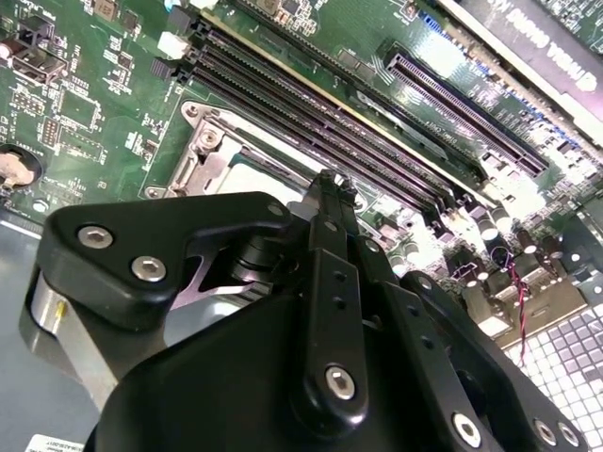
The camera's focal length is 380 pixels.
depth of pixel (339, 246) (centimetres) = 11
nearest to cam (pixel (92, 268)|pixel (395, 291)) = pixel (92, 268)
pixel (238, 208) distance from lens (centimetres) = 11
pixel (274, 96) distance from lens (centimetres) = 16
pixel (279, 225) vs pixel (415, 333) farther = pixel (279, 225)
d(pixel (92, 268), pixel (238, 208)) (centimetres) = 5
